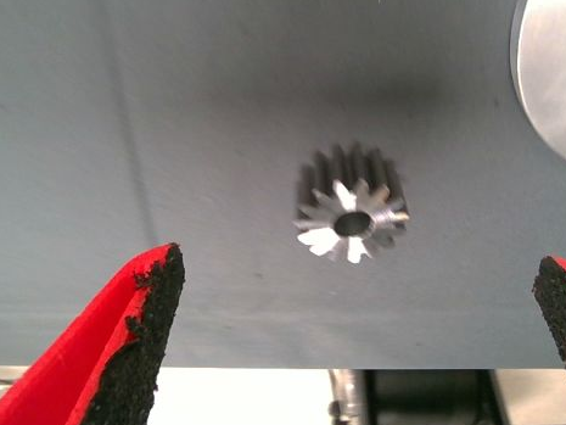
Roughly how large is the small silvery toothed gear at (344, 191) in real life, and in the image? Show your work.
Real size ≈ 4.4 cm
Edges: (333, 148), (361, 258)
Apparent size = √((361 − 333)² + (258 − 148)²) = 114 px
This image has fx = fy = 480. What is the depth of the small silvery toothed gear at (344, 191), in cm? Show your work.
Depth = focal length × real size / apparent size = 480 × 4.4 / 114 = 18.5 cm
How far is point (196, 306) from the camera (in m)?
0.24
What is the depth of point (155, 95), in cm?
16.6
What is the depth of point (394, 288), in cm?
23.5
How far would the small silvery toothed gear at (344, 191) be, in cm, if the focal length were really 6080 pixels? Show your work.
Depth = focal length × real size / apparent size = 6080 × 4.4 / 114 = 234.7 cm
